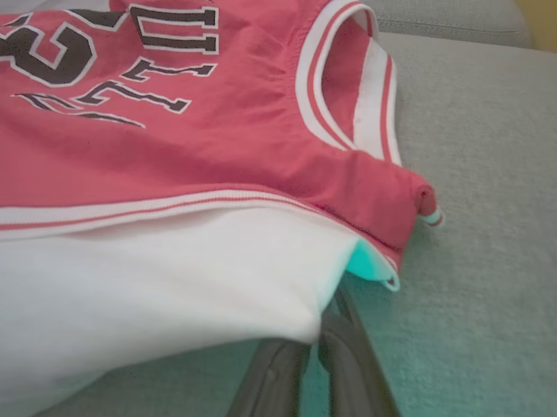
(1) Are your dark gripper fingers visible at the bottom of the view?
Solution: Yes, your dark gripper fingers are visible at the bottom.
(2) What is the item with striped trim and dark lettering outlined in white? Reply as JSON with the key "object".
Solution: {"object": "red sleeveless jersey"}
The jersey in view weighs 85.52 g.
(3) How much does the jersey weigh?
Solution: 85.52 g
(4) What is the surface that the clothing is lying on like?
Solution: The clothing is lying on a grey-green, fabric-like surface.
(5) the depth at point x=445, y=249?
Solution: Roughly 13.2 cm.
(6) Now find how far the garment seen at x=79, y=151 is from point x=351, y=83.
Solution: Roughly 14.3 cm.
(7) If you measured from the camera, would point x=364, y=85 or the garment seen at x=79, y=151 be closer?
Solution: The garment seen at x=79, y=151.
